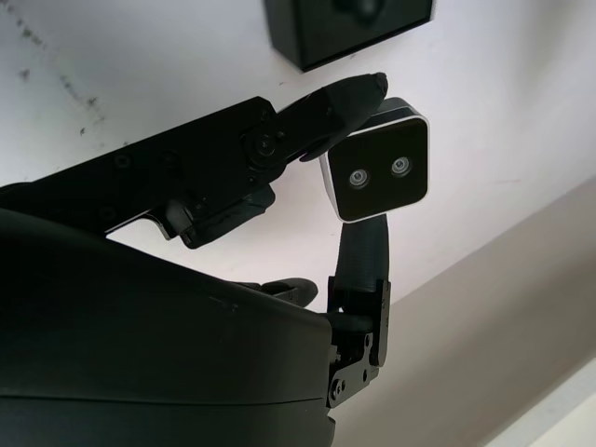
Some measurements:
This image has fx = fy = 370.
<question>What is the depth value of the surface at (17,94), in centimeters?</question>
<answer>About 17.0cm</answer>
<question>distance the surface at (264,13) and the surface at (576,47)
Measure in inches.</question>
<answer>About 14.5in</answer>
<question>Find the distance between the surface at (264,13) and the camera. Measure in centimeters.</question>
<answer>About 20.0cm</answer>
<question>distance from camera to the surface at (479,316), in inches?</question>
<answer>About 34.0in</answer>
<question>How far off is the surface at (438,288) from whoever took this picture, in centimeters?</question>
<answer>About 77.3cm</answer>
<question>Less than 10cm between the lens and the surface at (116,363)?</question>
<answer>Yep</answer>
